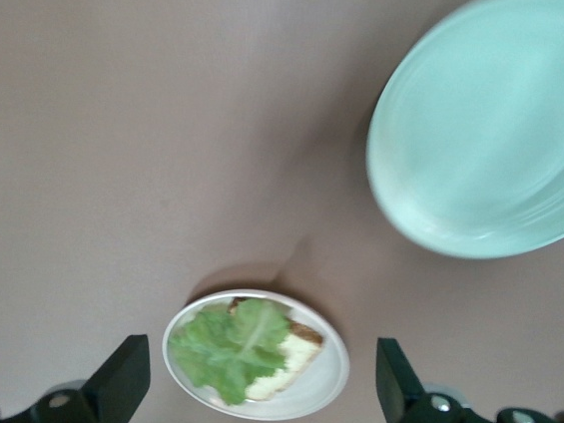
(1) Give me the range from the camera to the spot at pixel 142,374.
Solution: 14.5 centimeters.
(2) Work out how far the spot at pixel 120,197 is from the camera's viewpoint.
Solution: 36.3 centimeters.
(3) If you measured from the camera, would the spot at pixel 351,201 or the spot at pixel 389,97 be closer?
Solution: The spot at pixel 389,97, by the look of it.
(4) How far from the spot at pixel 142,374 is the spot at pixel 353,128?
Solution: About 23.2 centimeters.
(5) How far is the spot at pixel 473,43 to the spot at pixel 120,197?
Solution: About 31.8 centimeters apart.
(6) Let me check the distance from the spot at pixel 389,97 to the spot at pixel 351,201.
Solution: Roughly 10.0 centimeters.
(7) Can you tell how far the spot at pixel 283,16 is from the camera?
Solution: The camera is 27.2 centimeters from the spot at pixel 283,16.
(8) So how far away from us is the spot at pixel 353,128 in this picture?
Solution: Approximately 30.5 centimeters.
